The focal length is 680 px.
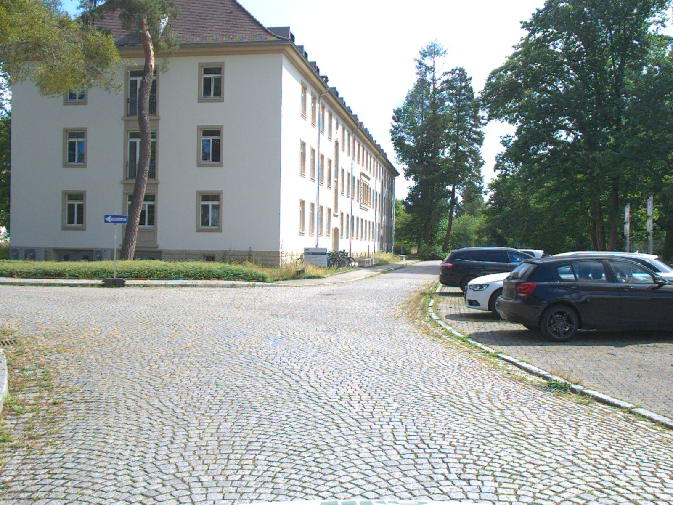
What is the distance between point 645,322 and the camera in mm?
11983

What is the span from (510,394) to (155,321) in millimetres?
8307

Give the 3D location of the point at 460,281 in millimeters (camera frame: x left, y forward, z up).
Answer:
(-4284, 23392, -965)

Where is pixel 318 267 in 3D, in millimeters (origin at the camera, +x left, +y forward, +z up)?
(966, 36027, -744)

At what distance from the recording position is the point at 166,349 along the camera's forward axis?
9944 mm

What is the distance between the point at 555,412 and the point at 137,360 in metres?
5.47

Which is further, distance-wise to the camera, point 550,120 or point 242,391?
point 550,120

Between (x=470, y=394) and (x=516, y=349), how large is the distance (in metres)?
4.08

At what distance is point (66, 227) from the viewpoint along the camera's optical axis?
4020 centimetres

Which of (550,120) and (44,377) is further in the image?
(550,120)

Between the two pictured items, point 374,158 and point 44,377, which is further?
point 374,158

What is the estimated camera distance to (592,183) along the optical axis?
52.7 metres

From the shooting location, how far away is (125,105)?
3950 centimetres

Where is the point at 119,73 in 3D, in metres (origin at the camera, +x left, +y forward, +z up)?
(3.52, 11.00, 2.76)

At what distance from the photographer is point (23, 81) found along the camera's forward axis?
1217 cm

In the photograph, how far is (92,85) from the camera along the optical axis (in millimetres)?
12016

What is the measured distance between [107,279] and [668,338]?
20650mm

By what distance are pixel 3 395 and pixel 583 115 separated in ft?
173

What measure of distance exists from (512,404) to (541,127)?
51.6 m

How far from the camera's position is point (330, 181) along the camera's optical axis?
172ft

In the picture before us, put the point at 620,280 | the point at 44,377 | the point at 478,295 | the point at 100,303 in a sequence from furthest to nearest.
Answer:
the point at 100,303, the point at 478,295, the point at 620,280, the point at 44,377

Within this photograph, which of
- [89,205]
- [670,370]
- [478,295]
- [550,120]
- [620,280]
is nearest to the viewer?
[670,370]

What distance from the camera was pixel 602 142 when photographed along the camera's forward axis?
53.0 metres
